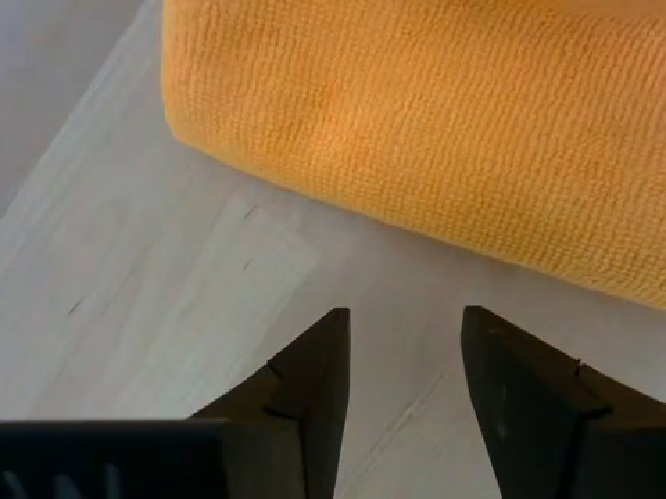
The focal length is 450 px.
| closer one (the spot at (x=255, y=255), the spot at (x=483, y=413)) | The spot at (x=483, y=413) |
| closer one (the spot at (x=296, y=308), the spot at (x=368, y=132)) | The spot at (x=368, y=132) |
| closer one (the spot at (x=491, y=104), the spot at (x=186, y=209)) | The spot at (x=491, y=104) |
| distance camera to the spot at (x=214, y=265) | 14 cm |
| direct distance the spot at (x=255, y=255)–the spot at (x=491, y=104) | 8 cm |
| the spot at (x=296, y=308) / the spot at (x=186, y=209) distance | 5 cm |
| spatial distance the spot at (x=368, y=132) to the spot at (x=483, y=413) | 7 cm |
